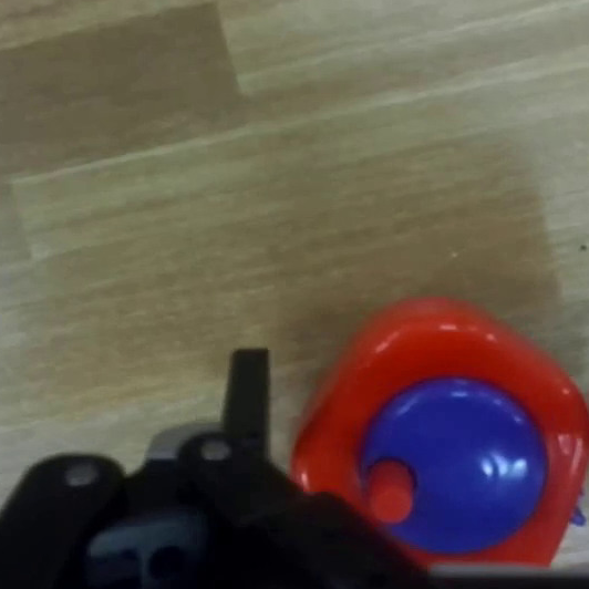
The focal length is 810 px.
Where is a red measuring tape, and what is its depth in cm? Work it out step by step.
Location: (465, 444)
Opposite edges: (336, 363), (574, 514)
Span in the image = sqrt((574 - 336)^2 + (514 - 363)^2) = 282 px
Actual span ≈ 5.5 cm
Distance = focal length * actual span / span in the image = 810 * 5.5 / 282 = 15.8 cm
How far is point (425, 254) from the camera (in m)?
0.178
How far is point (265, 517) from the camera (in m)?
0.097
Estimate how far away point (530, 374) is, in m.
0.154
